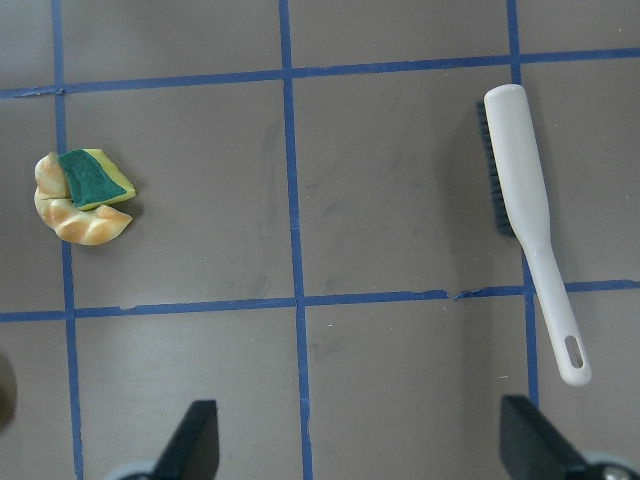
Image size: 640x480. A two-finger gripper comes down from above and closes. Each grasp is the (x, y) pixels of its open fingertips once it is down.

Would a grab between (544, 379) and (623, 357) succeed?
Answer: No

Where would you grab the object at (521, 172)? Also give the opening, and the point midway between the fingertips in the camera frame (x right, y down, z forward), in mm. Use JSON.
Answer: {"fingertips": [[488, 247], [564, 224]], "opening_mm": 78, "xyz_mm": [197, -1, 454]}

